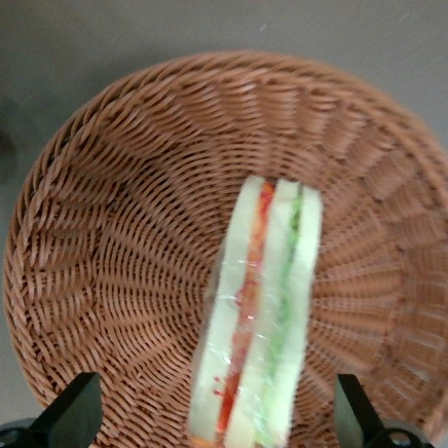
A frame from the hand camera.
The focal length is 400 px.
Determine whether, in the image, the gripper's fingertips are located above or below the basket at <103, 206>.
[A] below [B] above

A

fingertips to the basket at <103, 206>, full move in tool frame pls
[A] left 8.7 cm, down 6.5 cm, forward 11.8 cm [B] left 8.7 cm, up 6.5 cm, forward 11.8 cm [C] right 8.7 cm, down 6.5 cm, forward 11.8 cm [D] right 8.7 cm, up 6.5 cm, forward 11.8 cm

B

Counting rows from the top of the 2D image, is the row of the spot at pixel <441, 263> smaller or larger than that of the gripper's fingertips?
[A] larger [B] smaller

B

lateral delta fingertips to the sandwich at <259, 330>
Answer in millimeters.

Right 17 mm.

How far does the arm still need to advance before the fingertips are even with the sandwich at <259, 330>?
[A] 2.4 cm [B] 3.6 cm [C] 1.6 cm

B

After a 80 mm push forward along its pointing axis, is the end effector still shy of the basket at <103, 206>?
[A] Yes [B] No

A

